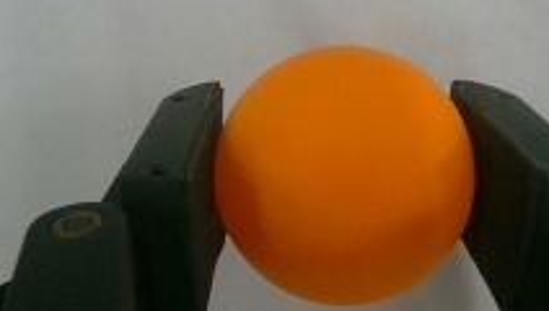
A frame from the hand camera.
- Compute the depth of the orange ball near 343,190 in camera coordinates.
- 8.3 centimetres
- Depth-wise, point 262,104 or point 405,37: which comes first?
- point 262,104
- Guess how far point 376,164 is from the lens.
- 8.3 centimetres
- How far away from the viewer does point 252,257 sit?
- 9.2 centimetres
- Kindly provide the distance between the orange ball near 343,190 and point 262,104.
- 1.9 centimetres
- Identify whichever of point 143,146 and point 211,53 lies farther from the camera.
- point 211,53
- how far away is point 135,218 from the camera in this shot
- 7.7 centimetres
